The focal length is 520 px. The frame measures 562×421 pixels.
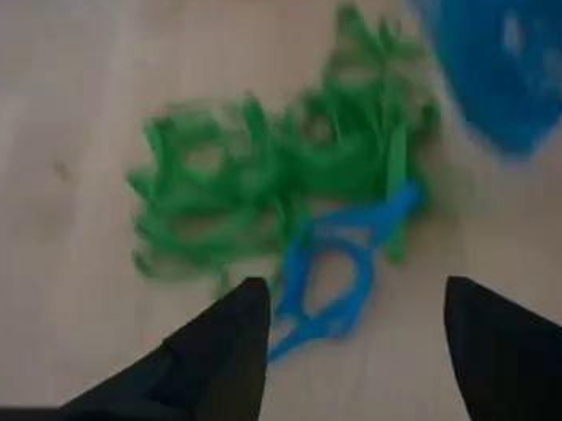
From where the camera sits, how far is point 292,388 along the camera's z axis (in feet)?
0.616

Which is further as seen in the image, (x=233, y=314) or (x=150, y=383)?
(x=233, y=314)

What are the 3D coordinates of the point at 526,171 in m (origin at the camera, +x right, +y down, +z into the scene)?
(0.104, -0.017, 0.212)

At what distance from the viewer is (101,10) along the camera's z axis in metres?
0.320

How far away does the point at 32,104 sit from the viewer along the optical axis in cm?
29.0

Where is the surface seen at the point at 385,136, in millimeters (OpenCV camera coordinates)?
(43, -31, 212)

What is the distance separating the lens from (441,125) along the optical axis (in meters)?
0.231

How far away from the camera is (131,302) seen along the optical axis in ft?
0.717

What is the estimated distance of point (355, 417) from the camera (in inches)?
7.05

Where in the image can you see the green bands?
(265,179)

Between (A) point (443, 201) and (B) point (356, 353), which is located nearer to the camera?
(B) point (356, 353)

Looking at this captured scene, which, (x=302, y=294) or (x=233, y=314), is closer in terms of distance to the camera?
(x=233, y=314)

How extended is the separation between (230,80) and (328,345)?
14.7cm

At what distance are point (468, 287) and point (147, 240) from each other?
0.160 meters

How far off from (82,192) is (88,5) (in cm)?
14.0

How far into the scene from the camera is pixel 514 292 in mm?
188

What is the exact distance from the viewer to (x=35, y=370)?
0.212m

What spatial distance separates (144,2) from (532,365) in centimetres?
31.0
